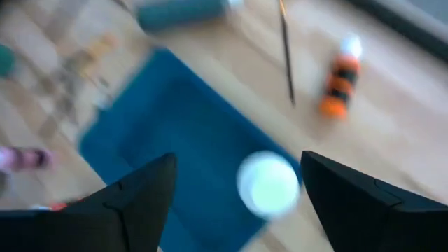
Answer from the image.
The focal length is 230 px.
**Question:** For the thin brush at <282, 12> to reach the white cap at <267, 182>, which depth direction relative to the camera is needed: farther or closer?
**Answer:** closer

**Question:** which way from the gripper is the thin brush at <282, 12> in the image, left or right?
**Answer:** right

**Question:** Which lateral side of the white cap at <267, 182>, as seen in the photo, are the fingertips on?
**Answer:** left

